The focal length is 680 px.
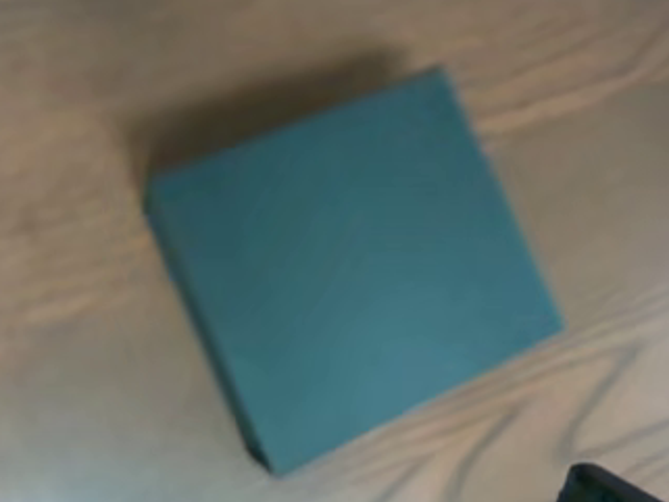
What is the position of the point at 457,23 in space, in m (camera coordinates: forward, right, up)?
(0.546, 0.093, 0.177)

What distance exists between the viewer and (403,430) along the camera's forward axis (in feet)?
1.587

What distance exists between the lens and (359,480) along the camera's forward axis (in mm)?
469

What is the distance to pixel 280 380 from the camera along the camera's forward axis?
0.379m

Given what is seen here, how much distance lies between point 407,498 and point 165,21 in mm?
378

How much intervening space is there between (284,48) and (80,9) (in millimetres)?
150

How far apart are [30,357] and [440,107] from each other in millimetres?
306

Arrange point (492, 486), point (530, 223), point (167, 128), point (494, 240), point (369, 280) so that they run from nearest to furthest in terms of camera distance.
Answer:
point (369, 280) < point (494, 240) < point (167, 128) < point (492, 486) < point (530, 223)

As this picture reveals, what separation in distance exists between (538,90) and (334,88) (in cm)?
16.7

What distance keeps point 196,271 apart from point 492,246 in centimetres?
18.1

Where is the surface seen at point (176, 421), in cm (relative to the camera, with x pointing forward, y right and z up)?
(43.8, -10.5, -11.3)

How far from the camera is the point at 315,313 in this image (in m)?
0.390

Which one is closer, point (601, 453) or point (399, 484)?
point (399, 484)

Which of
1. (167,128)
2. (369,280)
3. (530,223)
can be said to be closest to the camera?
(369,280)

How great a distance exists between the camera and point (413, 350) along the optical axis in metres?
0.404

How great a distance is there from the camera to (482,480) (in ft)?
1.626

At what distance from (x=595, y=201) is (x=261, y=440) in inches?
13.22

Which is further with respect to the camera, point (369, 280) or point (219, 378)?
point (219, 378)

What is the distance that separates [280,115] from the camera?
492mm

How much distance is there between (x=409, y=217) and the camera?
0.416 m

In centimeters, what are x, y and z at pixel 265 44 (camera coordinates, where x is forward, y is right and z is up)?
(49.7, -5.2, 15.2)

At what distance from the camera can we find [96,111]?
0.454 m
